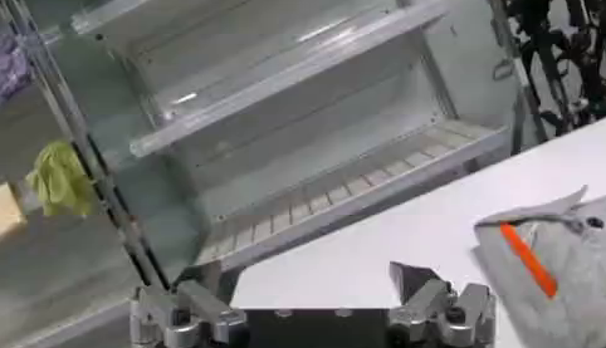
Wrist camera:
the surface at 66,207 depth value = 109cm
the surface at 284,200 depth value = 135cm
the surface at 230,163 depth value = 142cm
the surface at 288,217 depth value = 118cm
